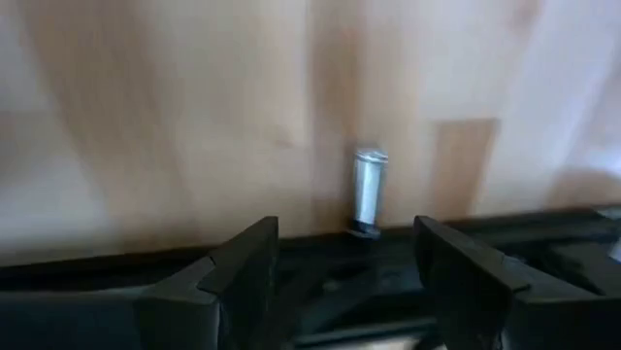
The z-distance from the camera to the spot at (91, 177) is 12.6 cm.
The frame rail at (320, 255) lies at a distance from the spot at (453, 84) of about 9.4 cm.
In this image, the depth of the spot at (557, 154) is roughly 15.5 cm.
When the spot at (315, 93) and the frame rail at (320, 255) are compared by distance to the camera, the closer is the spot at (315, 93).
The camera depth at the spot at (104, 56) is 10.4 cm.
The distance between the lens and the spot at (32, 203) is 12.8 cm.
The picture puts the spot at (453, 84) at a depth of 12.7 cm.
